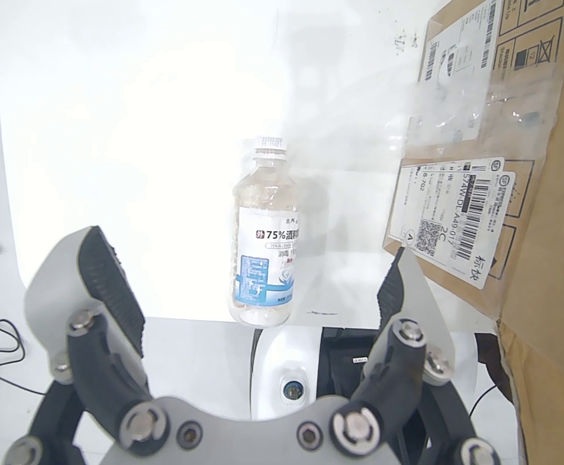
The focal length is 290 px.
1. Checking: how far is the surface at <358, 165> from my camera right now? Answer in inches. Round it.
approx. 12 inches
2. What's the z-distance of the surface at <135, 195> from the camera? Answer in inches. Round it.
approx. 11 inches
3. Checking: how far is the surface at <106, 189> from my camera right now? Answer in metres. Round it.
approx. 0.28 metres
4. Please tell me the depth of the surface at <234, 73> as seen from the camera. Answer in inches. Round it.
approx. 11 inches
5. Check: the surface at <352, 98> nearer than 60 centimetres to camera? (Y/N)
Y
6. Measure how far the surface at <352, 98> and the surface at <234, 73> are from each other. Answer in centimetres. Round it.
approx. 12 centimetres
